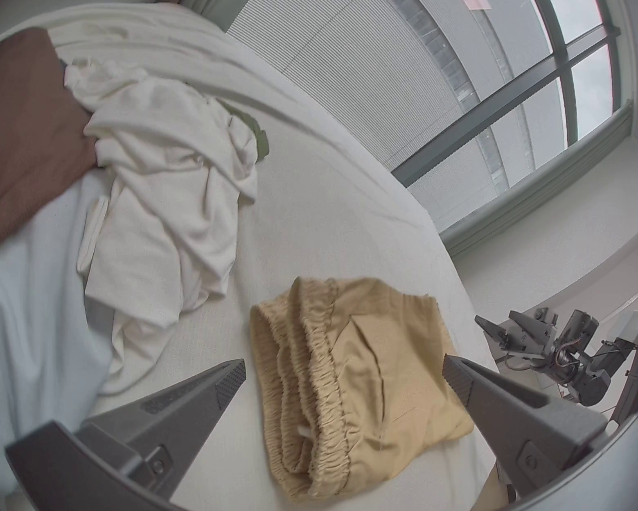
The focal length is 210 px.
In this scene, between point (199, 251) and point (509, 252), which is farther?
point (509, 252)

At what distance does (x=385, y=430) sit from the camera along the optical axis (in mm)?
155

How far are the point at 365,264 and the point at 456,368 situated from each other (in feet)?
0.919

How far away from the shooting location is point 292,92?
63.6cm

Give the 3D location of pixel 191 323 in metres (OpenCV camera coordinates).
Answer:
(-0.093, 0.049, 0.138)

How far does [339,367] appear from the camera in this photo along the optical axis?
0.147m

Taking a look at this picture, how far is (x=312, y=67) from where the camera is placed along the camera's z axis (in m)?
0.843

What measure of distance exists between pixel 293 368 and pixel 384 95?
133.0 cm

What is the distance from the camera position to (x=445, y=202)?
4.772ft

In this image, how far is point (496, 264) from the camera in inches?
59.94

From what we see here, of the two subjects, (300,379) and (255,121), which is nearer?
(300,379)

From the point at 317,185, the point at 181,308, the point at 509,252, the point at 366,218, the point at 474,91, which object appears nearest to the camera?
the point at 181,308

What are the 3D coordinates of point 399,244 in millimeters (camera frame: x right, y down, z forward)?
(212, -30, 532)

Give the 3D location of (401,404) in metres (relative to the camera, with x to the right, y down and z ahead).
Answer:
(0.095, 0.179, 0.209)

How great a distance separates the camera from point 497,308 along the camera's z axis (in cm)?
143.3

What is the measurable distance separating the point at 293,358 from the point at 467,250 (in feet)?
6.938

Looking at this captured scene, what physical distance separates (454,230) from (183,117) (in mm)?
1916

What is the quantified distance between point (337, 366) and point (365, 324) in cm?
7.8

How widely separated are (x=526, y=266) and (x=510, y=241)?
0.279 meters

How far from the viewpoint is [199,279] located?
0.143 metres

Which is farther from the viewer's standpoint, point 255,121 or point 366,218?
point 366,218

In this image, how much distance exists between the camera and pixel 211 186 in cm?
15.7

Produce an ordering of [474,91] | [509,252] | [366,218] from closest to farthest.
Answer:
[366,218], [474,91], [509,252]
